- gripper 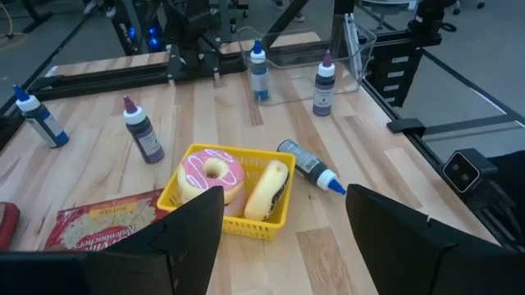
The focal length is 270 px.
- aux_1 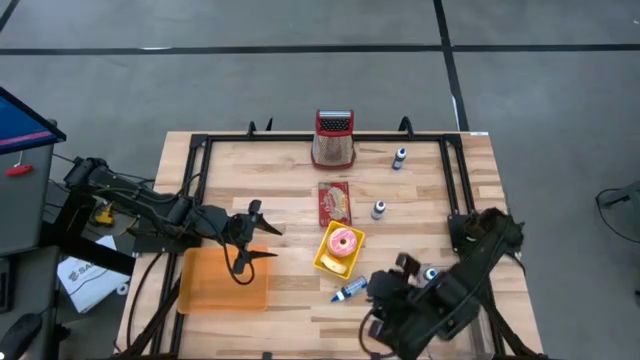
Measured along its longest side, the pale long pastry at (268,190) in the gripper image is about 7 cm.
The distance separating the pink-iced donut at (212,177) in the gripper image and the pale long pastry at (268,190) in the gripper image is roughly 9 cm.
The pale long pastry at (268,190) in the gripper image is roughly 3 cm across.
